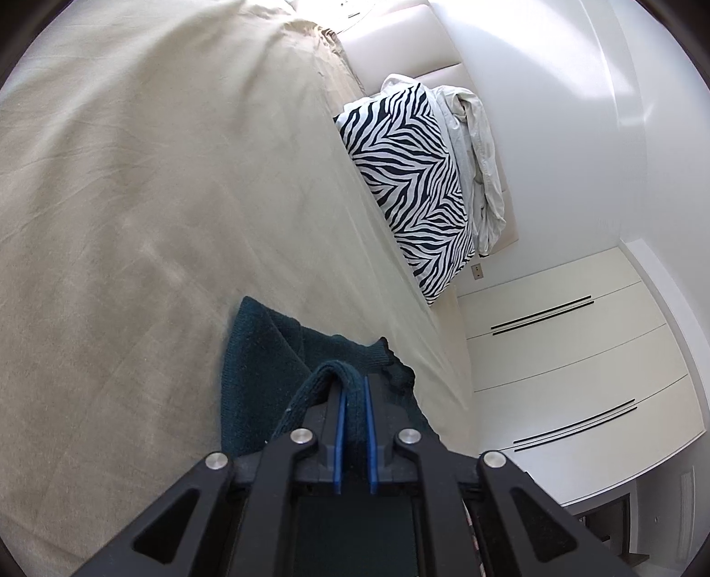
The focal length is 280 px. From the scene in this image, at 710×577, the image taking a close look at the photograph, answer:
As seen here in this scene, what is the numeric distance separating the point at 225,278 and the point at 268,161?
14.7 cm

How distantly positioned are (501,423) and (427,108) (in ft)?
6.387

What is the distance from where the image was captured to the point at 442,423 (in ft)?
1.851

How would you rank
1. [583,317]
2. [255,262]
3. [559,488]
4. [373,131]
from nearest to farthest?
[255,262]
[373,131]
[559,488]
[583,317]

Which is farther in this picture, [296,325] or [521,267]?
[521,267]

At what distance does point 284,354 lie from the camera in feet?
0.575

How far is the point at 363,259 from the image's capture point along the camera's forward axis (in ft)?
1.316

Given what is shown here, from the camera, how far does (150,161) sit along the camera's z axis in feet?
0.394

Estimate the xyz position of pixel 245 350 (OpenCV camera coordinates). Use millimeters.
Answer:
(-64, 35, 149)

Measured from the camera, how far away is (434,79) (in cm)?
118.2

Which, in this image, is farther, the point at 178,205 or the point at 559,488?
the point at 559,488

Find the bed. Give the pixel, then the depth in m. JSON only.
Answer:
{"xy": [126, 199], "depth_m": 0.103}

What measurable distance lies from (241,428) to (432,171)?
70.5 cm

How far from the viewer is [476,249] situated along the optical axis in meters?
0.992

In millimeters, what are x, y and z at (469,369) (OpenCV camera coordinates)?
(571, 393, 1262)

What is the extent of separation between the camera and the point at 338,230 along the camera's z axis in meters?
0.351

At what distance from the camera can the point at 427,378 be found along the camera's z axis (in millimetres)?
549

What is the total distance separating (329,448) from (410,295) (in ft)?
1.888
